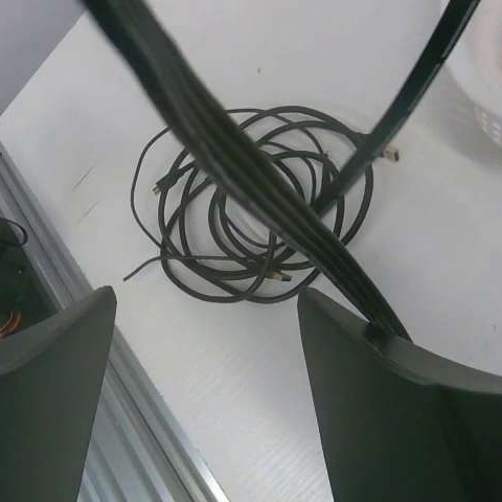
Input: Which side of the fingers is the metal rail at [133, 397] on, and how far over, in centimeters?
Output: Left by 6.5 centimeters
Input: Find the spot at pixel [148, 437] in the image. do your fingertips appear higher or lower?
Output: Higher
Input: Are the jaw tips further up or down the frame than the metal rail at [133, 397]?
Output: Up
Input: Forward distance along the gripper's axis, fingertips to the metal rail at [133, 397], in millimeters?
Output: 53 millimeters
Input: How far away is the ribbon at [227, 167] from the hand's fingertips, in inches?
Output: 3.2 inches
